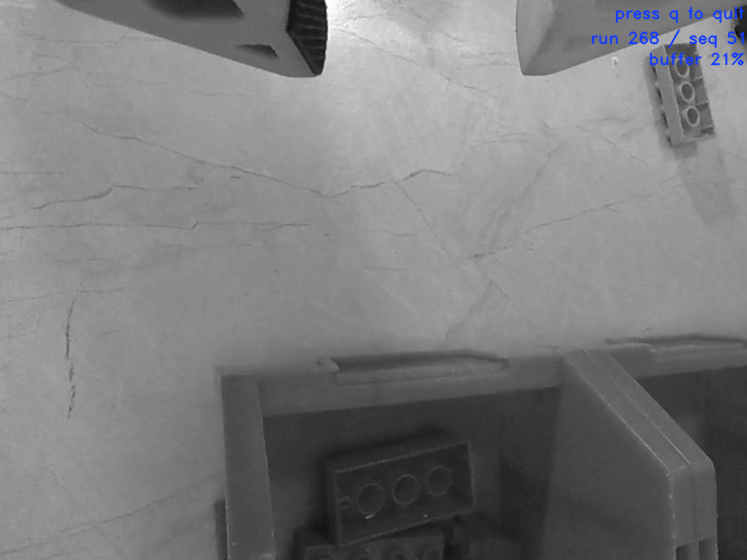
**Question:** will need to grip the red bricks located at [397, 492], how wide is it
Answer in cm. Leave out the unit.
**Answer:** 3.6

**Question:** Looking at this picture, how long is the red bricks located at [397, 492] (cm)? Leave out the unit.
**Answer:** 6.5

